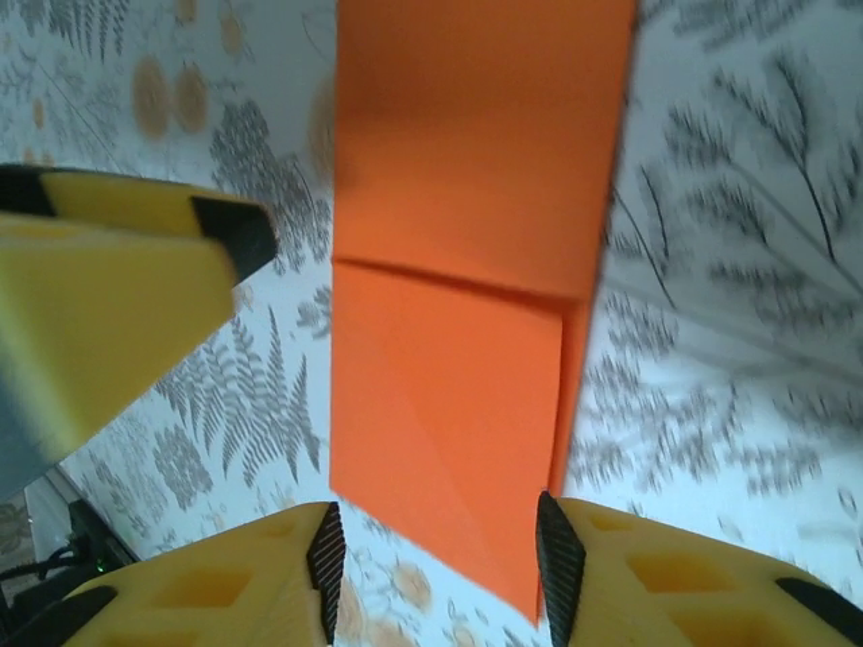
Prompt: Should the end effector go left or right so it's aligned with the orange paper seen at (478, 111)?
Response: right

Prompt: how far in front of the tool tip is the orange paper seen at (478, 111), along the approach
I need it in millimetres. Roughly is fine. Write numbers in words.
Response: eighty-two millimetres

